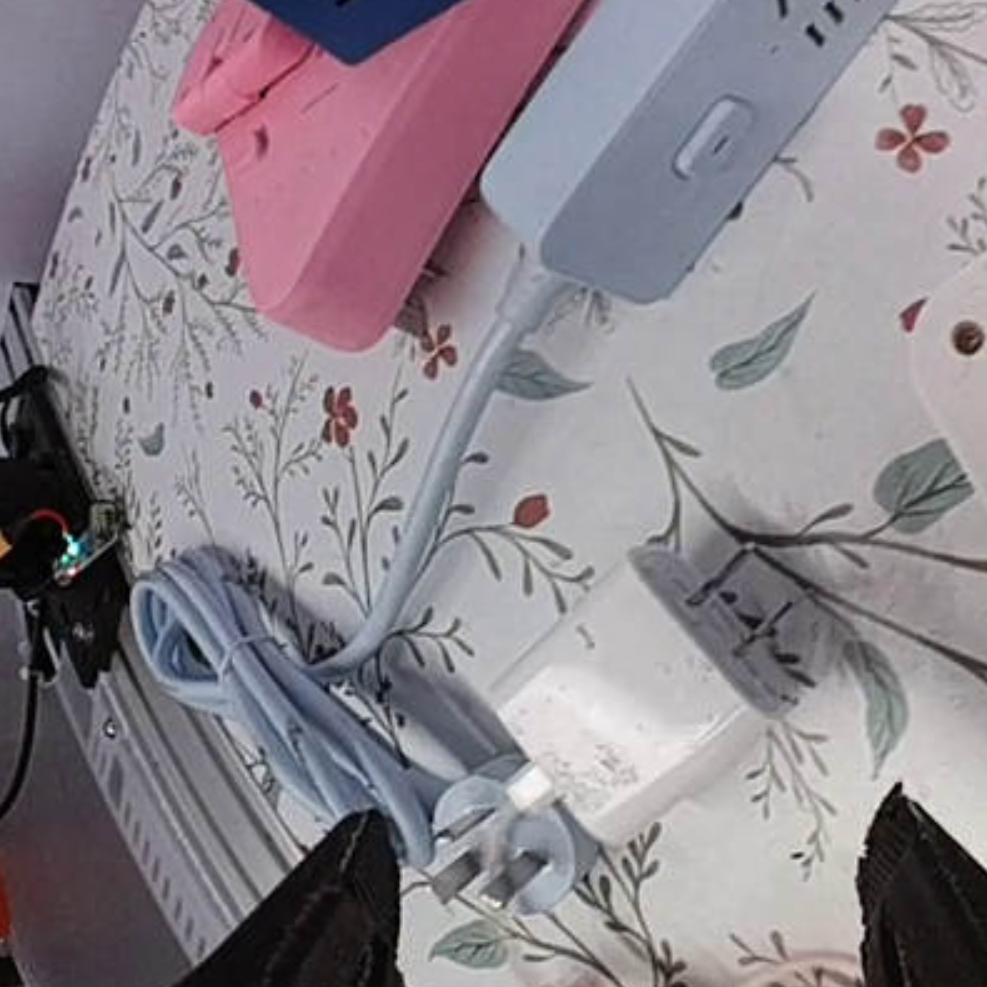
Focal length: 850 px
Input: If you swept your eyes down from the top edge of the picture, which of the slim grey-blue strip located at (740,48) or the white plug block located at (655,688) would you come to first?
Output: the slim grey-blue strip
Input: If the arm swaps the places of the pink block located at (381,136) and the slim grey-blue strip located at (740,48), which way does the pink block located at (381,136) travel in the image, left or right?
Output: right
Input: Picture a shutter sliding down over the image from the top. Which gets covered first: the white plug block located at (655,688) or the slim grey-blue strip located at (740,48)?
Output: the slim grey-blue strip
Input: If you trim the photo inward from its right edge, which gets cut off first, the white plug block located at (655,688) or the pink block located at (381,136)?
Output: the white plug block
